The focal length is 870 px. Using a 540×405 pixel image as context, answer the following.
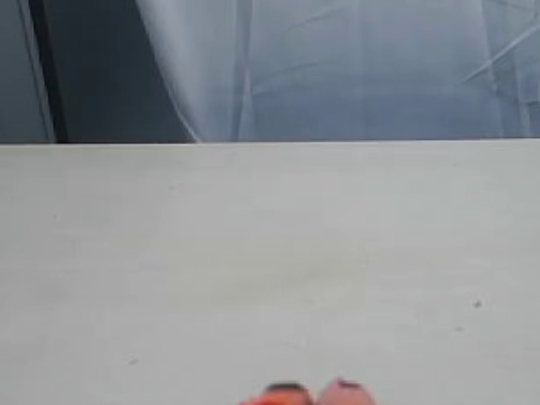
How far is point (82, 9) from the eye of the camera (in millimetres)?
998

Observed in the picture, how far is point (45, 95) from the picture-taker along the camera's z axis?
3.401 ft

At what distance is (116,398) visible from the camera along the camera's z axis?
0.428m

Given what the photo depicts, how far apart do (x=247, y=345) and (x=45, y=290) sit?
0.136m

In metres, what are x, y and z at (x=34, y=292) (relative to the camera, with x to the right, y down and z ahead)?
(-0.137, 0.052, 0.517)

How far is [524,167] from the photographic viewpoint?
2.068 feet

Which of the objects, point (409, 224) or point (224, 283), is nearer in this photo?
point (224, 283)

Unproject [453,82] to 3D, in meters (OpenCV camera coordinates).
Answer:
(0.159, -0.103, 0.749)

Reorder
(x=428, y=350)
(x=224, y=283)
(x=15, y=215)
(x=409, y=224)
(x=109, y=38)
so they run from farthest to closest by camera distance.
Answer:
(x=109, y=38)
(x=15, y=215)
(x=409, y=224)
(x=224, y=283)
(x=428, y=350)

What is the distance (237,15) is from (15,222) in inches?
10.24

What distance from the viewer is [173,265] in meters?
0.535

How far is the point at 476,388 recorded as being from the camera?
0.418 meters

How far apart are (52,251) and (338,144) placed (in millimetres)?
241

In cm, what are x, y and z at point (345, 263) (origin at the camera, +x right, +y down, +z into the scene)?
(4.6, 3.7, 52.7)

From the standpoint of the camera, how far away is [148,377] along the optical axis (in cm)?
44.1

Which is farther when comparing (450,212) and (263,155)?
(263,155)

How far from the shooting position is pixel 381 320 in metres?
0.473

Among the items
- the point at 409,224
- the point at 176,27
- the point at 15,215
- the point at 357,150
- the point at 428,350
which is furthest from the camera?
the point at 176,27

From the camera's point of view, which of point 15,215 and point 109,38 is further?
point 109,38

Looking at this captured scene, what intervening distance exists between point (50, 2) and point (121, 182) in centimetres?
43.6

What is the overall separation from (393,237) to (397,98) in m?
0.240

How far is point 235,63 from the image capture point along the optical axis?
2.448 ft
